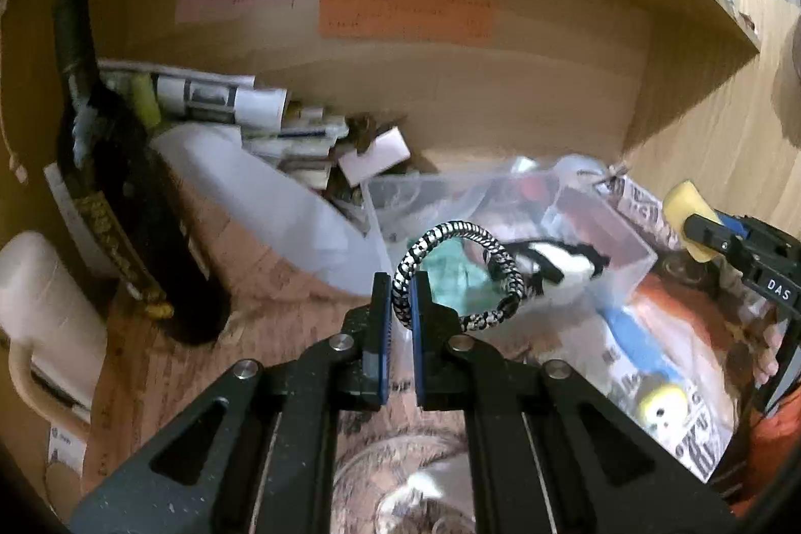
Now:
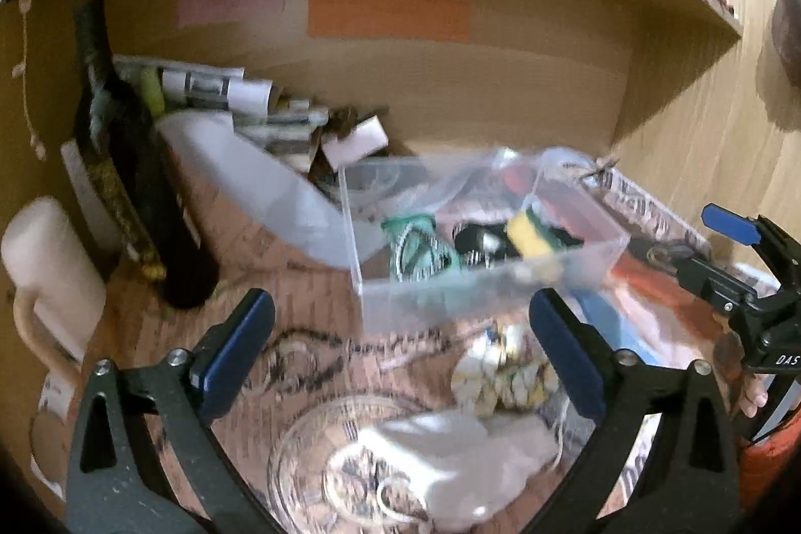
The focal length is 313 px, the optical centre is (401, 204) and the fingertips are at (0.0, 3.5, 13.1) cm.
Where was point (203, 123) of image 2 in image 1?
[207, 138]
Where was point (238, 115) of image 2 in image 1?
[247, 128]
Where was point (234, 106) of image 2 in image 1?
[242, 118]
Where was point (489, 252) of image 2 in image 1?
[523, 273]
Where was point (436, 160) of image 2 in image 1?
[457, 173]
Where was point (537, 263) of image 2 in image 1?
[569, 283]
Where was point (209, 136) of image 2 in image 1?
[215, 153]
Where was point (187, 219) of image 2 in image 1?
[192, 248]
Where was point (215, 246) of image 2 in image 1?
[226, 275]
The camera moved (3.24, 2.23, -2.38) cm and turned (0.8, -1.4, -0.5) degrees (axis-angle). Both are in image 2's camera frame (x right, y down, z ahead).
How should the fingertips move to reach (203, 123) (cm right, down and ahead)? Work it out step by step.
Same point in image 1: (207, 138)
Lens distortion: too large to triangulate
Depth ≈ 22.8 cm
Right of the camera ≈ -17.4 cm
Down from the camera ≈ -7.1 cm
From the fingertips = (right, down, depth) - fingertips = (-17.4, -7.1, 22.8) - (0.0, 3.5, 13.1) = (-17.4, -10.6, 9.7) cm
Between the fingers? no
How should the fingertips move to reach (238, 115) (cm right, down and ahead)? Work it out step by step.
Same point in image 1: (247, 128)
Lens distortion: too large to triangulate
Depth ≈ 25.3 cm
Right of the camera ≈ -15.1 cm
Down from the camera ≈ -8.2 cm
From the fingertips = (right, down, depth) - fingertips = (-15.1, -8.2, 25.3) - (0.0, 3.5, 13.1) = (-15.1, -11.7, 12.2) cm
Between the fingers? no
